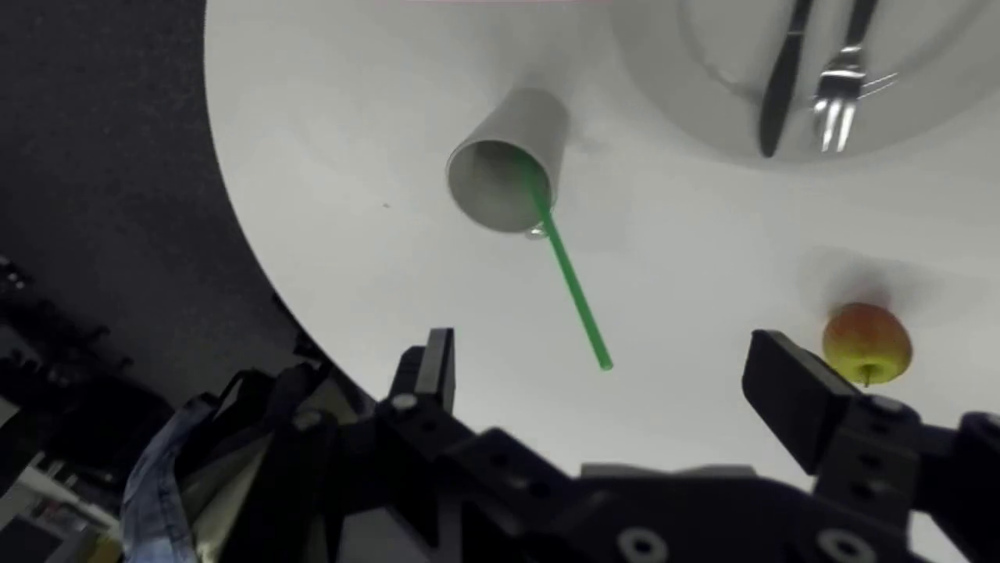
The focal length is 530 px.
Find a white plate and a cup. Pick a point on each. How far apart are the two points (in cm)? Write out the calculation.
White plate: pixel (699, 44), depth ~ 38.0 cm
Cup: pixel (516, 141), depth ~ 37.2 cm
Difference across the image ~ 14.9 cm
Depth difference = 38.0 - 37.2 = 0.8 cm
Distance = sqrt(difference across the image**2 + depth difference**2) = sqrt(14.9**2 + 0.8**2) = 14.9 cm
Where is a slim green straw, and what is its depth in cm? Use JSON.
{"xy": [533, 182], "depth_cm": 42.7}
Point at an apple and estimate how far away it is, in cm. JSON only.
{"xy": [866, 338], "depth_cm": 46.4}
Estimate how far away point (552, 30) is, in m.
0.418
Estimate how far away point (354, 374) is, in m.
0.931
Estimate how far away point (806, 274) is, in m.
0.501
